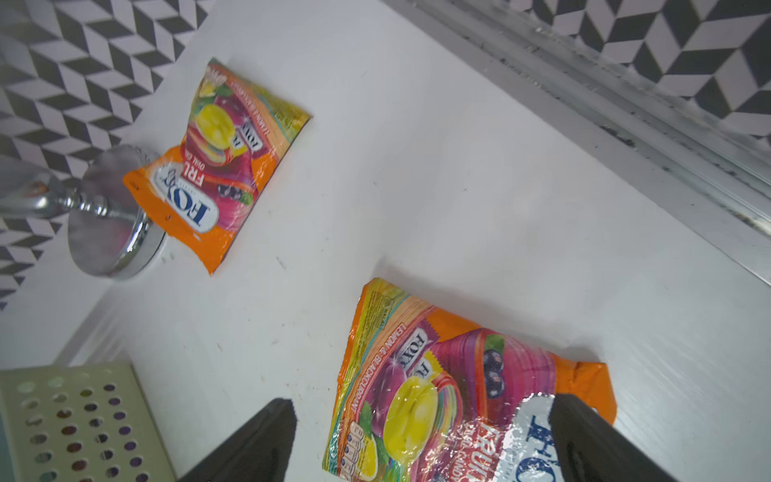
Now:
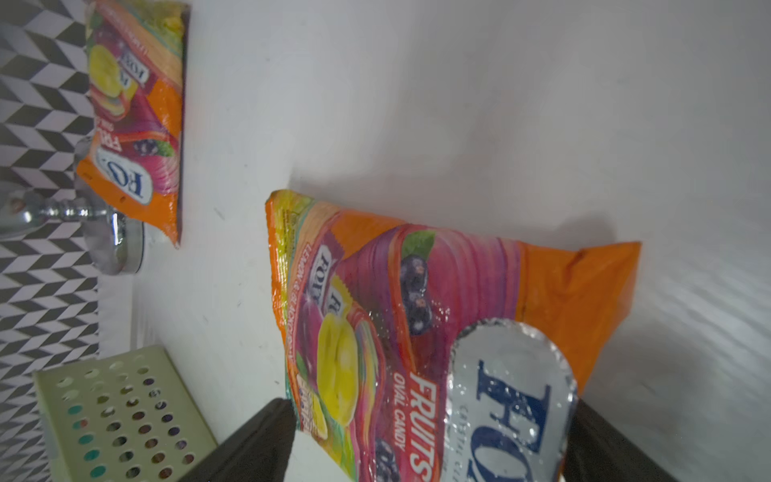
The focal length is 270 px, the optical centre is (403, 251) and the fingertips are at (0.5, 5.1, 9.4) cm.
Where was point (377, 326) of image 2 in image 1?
[462, 390]
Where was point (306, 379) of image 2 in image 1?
[367, 426]
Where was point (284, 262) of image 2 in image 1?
[365, 329]
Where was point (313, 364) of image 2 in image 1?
[383, 413]
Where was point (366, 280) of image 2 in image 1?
[456, 358]
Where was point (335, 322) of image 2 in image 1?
[419, 383]
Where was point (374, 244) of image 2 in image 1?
[465, 337]
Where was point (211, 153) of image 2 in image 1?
[290, 216]
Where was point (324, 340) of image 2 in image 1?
[402, 395]
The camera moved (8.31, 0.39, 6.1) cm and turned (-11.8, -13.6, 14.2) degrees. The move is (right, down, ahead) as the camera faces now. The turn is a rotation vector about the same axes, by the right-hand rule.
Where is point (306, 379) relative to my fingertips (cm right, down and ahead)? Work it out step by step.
Same point in image 1: (367, 426)
Lens distortion: small
Corrected for the turn = (367, 426) rotated by (11.8, 13.6, -14.2) degrees = (465, 353)
Disparity in x = 465 − 306 = 159 px
Pixels from centre = 465 − 403 = 62 px
Depth = (focal length × move right − pixels from centre × move ahead) ÷ disparity = (270 × 8.31 − 62 × 6.1) ÷ 159 = (2243.7 − 378.2) ÷ 159 = 1865.5 ÷ 159 = 11.7 cm
Right of the camera ≈ -4.2 cm
Down from the camera ≈ 5.2 cm
Offset = (right, down, depth) − fingertips = (-4.2, 5.2, 11.7) − (0.5, 5.1, 9.4) = (-4.7, 0.1, 2.3) cm
Between the fingers? no
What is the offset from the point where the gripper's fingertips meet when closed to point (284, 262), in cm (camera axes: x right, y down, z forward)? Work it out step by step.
Same point in image 1: (365, 329)
Lens distortion: small
Corrected for the turn = (365, 329) rotated by (11.8, 13.6, -14.2) degrees = (442, 271)
Disparity in x = 442 − 284 = 158 px
Pixels from centre = 442 − 403 = 39 px
Depth = (focal length × move right − pixels from centre × move ahead) ÷ disparity = (270 × 8.31 − 39 × 6.1) ÷ 158 = (2243.7 − 237.9) ÷ 158 = 2005.8 ÷ 158 = 12.7 cm
Right of the camera = (x − centre x) × depth ÷ focal length = (284 − 403) × 12.7 ÷ 270 = -5.6 cm
Down from the camera = (y − centre y) × depth ÷ focal length = (262 − 251) × 12.7 ÷ 270 = 0.5 cm
Offset = (right, down, depth) − fingertips = (-5.6, 0.5, 12.7) − (0.5, 5.1, 9.4) = (-6.1, -4.6, 3.3) cm
Between the fingers? no
